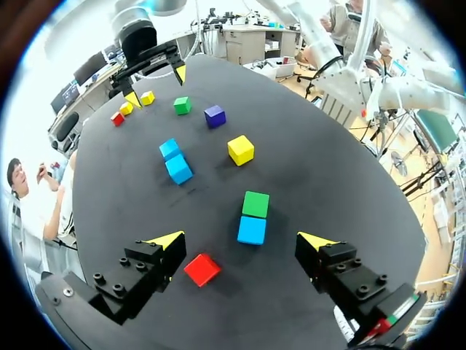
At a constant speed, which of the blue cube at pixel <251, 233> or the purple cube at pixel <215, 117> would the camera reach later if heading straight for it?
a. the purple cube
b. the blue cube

a. the purple cube

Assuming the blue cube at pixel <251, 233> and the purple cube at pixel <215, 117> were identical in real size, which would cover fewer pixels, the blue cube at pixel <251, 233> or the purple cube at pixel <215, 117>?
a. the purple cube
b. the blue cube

a. the purple cube

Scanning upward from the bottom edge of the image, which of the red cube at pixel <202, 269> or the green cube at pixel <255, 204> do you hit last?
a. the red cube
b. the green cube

b. the green cube

